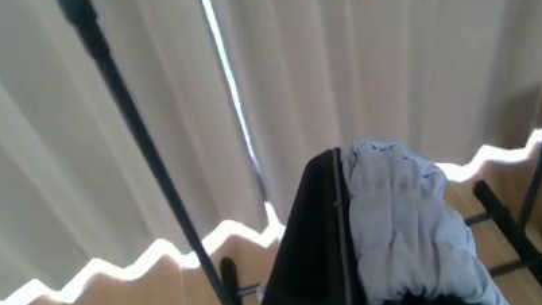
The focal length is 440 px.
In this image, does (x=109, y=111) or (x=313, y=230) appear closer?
(x=313, y=230)

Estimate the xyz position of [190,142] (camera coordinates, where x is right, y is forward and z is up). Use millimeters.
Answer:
(-189, 1069, 22)

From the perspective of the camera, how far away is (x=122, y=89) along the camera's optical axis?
595 mm

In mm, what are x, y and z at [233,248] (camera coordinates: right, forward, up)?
(-106, 1240, -272)

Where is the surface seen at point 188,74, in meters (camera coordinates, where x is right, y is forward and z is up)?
(-0.167, 0.925, 0.156)

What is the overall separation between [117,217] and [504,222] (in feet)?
3.25

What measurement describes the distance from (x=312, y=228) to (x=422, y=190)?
0.03 metres

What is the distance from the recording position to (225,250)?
1245mm

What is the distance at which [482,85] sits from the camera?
1.04 metres

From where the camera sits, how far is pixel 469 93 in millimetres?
1053

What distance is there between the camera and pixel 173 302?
1.16 metres

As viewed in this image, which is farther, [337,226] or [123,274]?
[123,274]

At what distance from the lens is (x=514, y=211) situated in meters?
1.10

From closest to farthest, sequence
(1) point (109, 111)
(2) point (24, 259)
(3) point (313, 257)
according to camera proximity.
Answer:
(3) point (313, 257), (1) point (109, 111), (2) point (24, 259)

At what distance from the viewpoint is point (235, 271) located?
118.0cm

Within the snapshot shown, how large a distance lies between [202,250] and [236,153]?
0.930 ft

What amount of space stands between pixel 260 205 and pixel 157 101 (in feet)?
1.30

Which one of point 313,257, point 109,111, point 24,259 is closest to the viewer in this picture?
point 313,257

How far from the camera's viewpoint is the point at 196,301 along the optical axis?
3.760 ft

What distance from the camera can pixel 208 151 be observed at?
107.7 centimetres

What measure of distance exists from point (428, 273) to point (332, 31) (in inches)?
33.85

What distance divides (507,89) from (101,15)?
930 millimetres

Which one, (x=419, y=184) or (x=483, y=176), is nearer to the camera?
(x=419, y=184)
